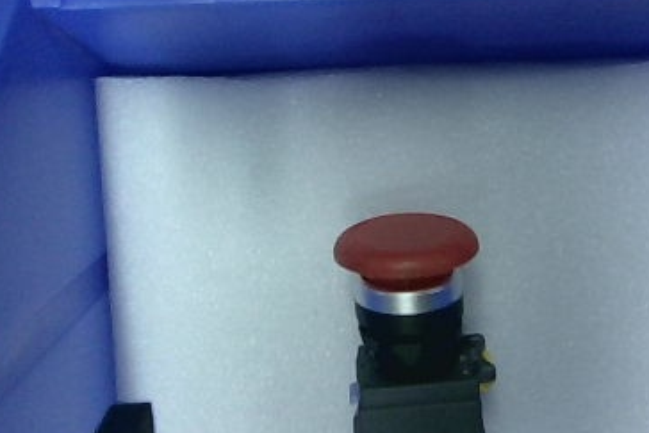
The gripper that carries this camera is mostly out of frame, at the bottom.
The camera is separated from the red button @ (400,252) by 8 in.
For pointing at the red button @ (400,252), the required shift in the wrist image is up.
